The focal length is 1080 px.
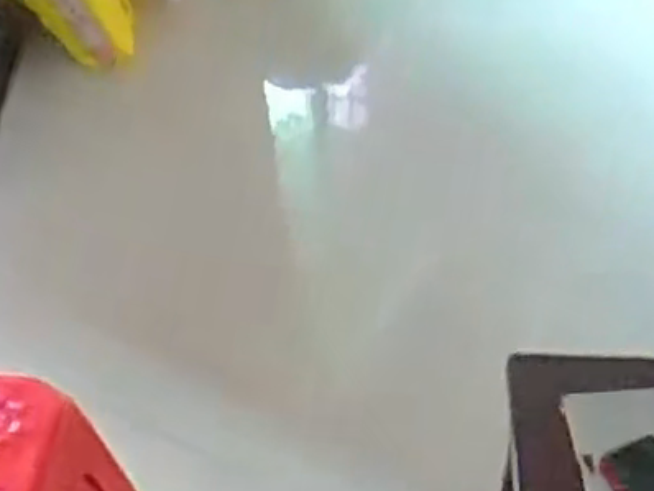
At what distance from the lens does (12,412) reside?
1.060m

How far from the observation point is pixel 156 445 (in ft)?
6.409

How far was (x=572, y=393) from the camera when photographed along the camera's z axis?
1256 mm

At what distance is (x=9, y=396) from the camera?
1.077m

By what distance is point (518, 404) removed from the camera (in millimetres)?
1300

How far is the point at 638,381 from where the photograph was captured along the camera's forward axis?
4.220 feet

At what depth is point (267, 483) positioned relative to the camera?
6.192 feet

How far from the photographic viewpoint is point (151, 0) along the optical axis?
101.88 inches
